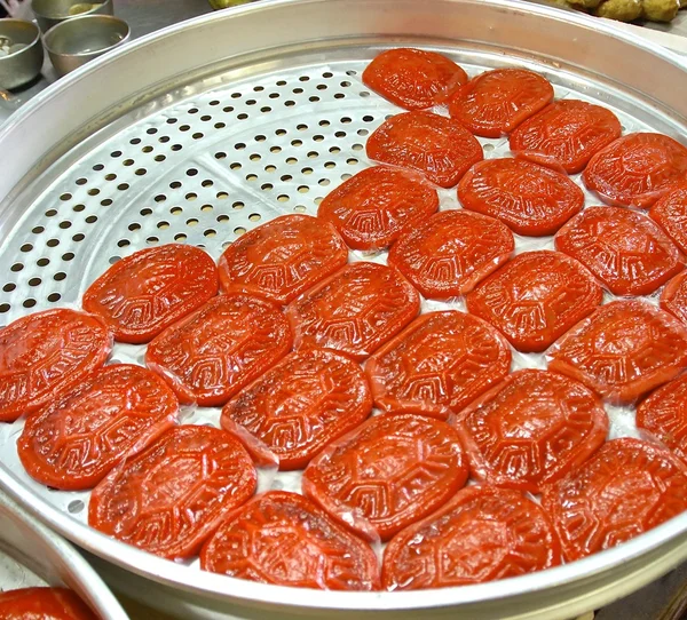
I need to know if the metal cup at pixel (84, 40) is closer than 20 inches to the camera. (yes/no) no
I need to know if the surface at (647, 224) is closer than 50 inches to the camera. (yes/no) yes
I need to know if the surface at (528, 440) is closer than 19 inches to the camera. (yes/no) no
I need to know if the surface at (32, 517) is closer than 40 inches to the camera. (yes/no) yes
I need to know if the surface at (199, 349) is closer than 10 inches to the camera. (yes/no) no
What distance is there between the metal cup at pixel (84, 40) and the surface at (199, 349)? 388 millimeters
